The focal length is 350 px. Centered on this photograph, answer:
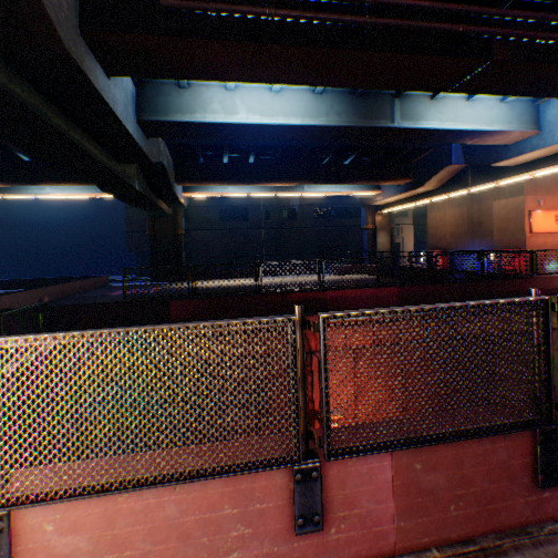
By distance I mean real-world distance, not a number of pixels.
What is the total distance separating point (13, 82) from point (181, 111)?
6.28m

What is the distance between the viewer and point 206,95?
13.2 metres

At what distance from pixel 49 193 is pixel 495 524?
32.6 m

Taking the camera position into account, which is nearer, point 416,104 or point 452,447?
point 452,447

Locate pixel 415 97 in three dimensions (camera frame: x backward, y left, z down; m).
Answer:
(-14.57, -5.93, -7.89)

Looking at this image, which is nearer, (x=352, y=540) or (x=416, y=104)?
(x=352, y=540)

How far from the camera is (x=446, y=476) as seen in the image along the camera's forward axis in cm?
339

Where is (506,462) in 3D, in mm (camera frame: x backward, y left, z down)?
(-3485, -2175, 1725)

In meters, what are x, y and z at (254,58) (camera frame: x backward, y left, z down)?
(-8.82, 0.65, -5.81)

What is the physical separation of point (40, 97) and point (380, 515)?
11017 mm

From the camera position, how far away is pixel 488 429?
324cm

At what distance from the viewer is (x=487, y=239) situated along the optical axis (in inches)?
1108

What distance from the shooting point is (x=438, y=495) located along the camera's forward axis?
3.39 meters

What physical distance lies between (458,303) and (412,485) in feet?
5.58

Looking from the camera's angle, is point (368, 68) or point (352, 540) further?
point (368, 68)

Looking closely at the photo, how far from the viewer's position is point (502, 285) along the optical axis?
15.6 metres

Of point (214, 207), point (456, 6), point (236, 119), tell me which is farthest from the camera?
point (214, 207)

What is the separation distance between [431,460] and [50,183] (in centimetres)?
2740

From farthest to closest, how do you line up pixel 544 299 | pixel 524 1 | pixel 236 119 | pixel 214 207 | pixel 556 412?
pixel 214 207, pixel 236 119, pixel 524 1, pixel 556 412, pixel 544 299

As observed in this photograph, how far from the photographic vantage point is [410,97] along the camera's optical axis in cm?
1453

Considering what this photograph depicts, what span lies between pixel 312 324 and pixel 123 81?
11.9 metres

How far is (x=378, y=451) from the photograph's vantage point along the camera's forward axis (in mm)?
3015

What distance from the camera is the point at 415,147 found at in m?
22.9
